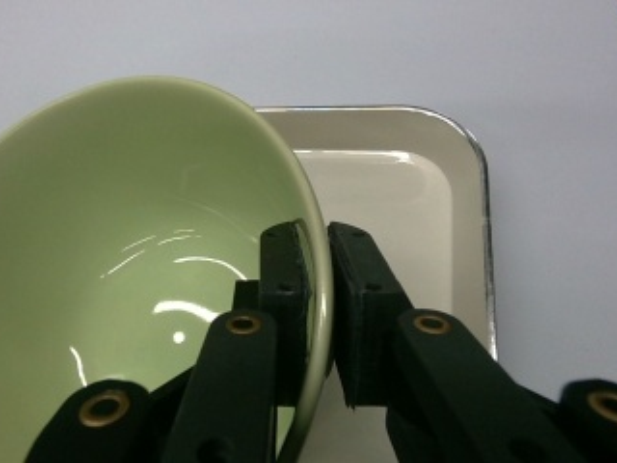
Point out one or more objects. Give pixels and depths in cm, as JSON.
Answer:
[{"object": "small white tray", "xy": [405, 182], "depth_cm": 16.5}, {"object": "pale green bowl", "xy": [99, 280], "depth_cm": 13.0}]

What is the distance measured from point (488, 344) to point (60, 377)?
0.413 feet

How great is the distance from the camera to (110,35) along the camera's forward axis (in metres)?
0.249

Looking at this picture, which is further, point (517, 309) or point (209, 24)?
point (209, 24)

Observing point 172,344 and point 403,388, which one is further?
point 172,344

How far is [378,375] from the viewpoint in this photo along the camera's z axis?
0.077 metres

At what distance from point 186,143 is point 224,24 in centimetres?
16.4

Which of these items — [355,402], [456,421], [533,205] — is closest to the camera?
[456,421]

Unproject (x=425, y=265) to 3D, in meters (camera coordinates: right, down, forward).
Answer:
(0.040, 0.012, 0.149)

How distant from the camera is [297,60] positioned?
0.692 feet

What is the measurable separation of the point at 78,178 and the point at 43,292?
36 millimetres

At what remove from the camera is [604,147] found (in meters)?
0.163

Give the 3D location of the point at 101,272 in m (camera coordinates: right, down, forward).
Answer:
(-0.067, 0.014, 0.130)

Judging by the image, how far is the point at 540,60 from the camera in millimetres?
187

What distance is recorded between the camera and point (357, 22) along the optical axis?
0.218 metres

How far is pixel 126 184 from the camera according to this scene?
0.119m

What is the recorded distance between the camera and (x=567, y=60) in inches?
7.29
